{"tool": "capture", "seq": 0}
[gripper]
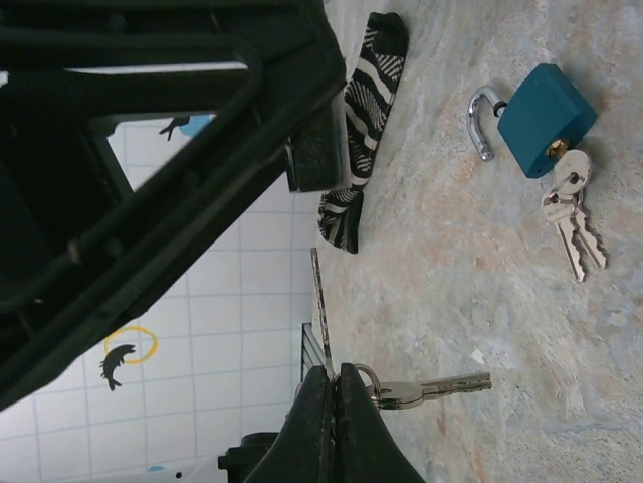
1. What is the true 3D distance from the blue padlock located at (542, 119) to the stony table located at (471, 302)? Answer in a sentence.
distance from the blue padlock located at (542, 119) to the stony table located at (471, 302) is roughly 11.5 centimeters
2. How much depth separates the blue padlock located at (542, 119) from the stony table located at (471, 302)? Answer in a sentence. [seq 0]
The camera's distance to the stony table located at (471, 302) is greater than its distance to the blue padlock located at (542, 119) by 7.2 centimeters.
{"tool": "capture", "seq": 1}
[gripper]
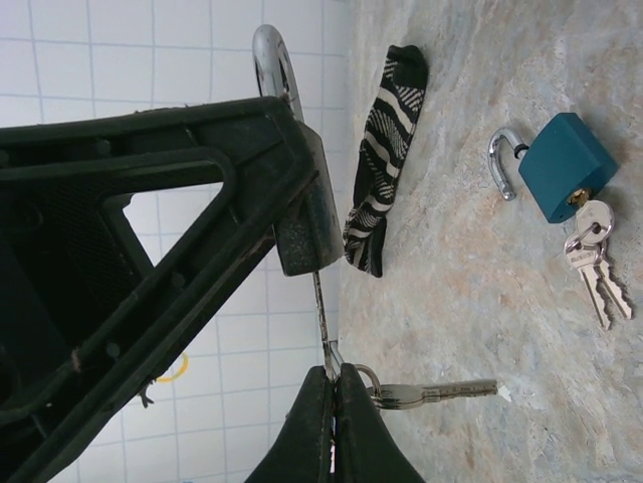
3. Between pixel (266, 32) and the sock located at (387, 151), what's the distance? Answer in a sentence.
The distance of pixel (266, 32) from the sock located at (387, 151) is about 33.7 centimeters.
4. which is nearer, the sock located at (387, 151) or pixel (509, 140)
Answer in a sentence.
The nearer to the camera, of the sock located at (387, 151) and pixel (509, 140), is pixel (509, 140).
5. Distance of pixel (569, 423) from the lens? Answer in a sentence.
From the lens, pixel (569, 423) is about 18.5 centimeters away.
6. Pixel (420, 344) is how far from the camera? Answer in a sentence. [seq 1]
The estimated depth of pixel (420, 344) from the camera is 34.6 centimeters.
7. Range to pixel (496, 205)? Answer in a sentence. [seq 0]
The distance from the camera to pixel (496, 205) comes out to 21.7 centimeters.
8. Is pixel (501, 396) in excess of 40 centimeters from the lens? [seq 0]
no
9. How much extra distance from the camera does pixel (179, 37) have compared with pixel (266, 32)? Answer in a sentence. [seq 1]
From the camera, pixel (179, 37) is more distant than pixel (266, 32) by 51.8 centimeters.
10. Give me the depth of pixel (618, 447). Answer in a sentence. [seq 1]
The range from the camera to pixel (618, 447) is 16.1 centimeters.
